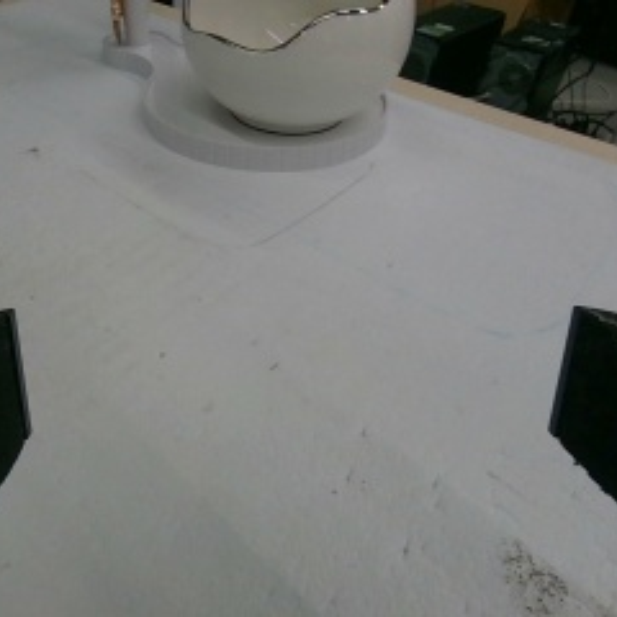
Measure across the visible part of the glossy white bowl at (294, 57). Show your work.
True span ≈ 11.6 cm
Opposite edges: (194, 66), (399, 66)
Apparent span = 399 − 194 = 205 px
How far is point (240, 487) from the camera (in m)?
0.182
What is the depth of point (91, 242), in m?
0.276
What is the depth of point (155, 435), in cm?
19.5
